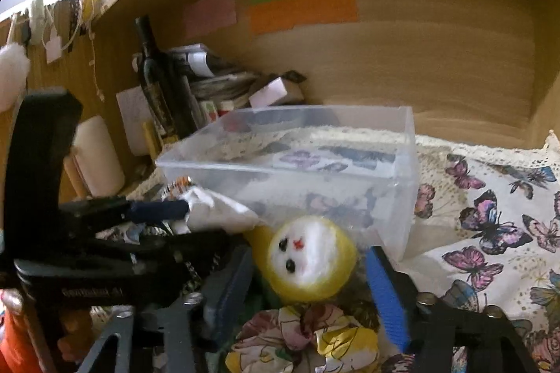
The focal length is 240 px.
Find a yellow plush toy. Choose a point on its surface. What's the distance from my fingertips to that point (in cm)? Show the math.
Where the fingertips would meet: at (310, 259), depth: about 12.9 cm
Yellow plush toy: at (309, 258), depth: about 11.4 cm
Forward = object depth - fingertip depth = 11.4 - 12.9 = -1.5 cm
Right of the fingertips: about -0.1 cm
Down from the fingertips: about -0.5 cm
Distance = sqrt(forward^2 + right^2 + down^2) = sqrt((-1.5)^2 + (-0.1)^2 + (-0.5)^2) = 1.6 cm
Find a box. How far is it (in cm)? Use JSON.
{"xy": [344, 164], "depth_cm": 31.4}
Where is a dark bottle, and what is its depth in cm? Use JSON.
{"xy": [160, 83], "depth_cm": 31.5}
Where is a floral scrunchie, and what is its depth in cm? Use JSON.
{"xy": [265, 354], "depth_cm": 11.2}
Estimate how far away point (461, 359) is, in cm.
9.5
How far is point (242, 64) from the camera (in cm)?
44.0
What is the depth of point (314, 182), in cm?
17.0
